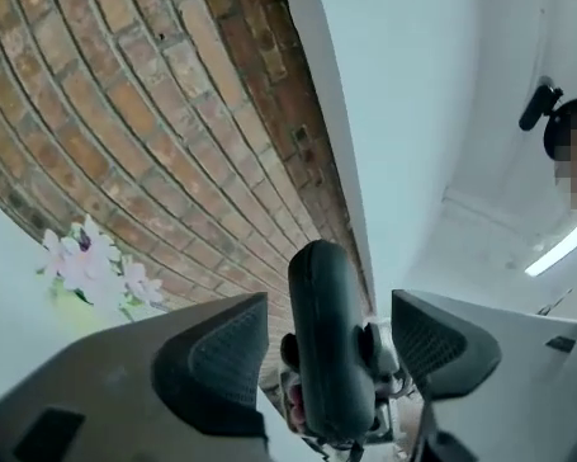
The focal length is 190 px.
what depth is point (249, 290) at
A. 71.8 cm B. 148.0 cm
A
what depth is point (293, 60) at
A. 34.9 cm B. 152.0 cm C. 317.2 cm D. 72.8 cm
A
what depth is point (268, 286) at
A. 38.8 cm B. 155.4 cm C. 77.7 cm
C
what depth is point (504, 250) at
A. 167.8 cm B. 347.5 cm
A
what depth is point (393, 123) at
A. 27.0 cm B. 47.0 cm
B
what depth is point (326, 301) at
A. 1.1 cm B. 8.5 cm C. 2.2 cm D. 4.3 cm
B
